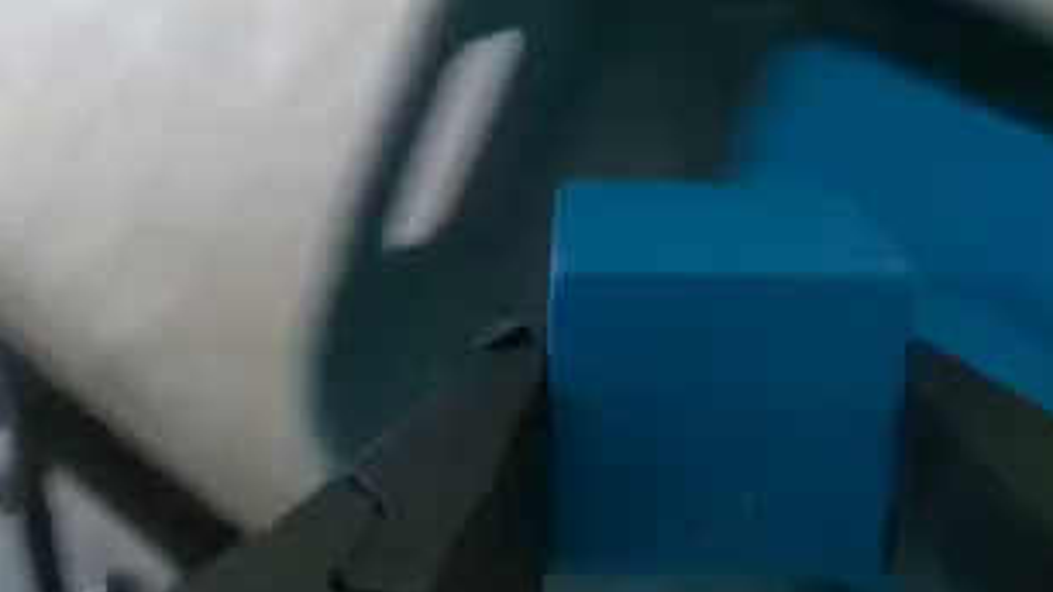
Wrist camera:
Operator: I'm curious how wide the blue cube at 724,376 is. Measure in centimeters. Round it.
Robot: Around 3 centimeters
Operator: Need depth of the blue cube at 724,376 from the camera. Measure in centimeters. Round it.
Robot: Around 9 centimeters
